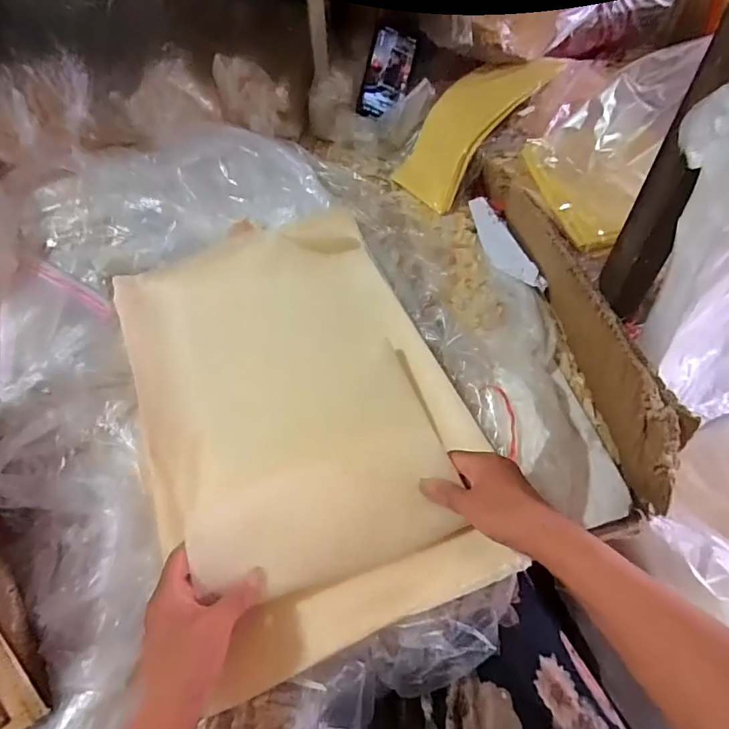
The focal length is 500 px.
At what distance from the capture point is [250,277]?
24.87 inches

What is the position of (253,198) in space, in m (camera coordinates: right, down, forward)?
(-0.153, -0.228, 0.682)

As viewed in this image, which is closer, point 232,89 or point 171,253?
point 171,253

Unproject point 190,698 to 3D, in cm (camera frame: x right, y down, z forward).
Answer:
(-12.0, 23.1, 34.2)

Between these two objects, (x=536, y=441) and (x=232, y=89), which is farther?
(x=232, y=89)

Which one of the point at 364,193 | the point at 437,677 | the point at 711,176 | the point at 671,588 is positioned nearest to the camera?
the point at 711,176

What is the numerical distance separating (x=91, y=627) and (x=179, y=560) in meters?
0.10

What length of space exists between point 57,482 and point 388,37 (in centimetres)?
77.8

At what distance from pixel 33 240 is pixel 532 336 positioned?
2.224 feet

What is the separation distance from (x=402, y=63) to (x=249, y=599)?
791 millimetres

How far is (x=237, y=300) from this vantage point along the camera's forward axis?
620 millimetres

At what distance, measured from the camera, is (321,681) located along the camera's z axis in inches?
16.45

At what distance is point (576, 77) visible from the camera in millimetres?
690

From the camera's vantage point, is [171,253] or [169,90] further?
[169,90]

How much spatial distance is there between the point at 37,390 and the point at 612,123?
2.390 feet

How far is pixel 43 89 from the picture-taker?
2.385 ft

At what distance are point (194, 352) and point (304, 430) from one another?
178mm

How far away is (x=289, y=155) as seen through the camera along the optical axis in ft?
2.31

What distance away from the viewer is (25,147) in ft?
2.45

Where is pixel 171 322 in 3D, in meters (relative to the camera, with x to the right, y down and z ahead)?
(-0.235, -0.051, 0.603)

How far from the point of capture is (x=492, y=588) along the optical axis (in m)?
0.44

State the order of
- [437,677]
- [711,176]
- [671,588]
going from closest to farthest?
[711,176] < [437,677] < [671,588]

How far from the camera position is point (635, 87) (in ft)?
1.85
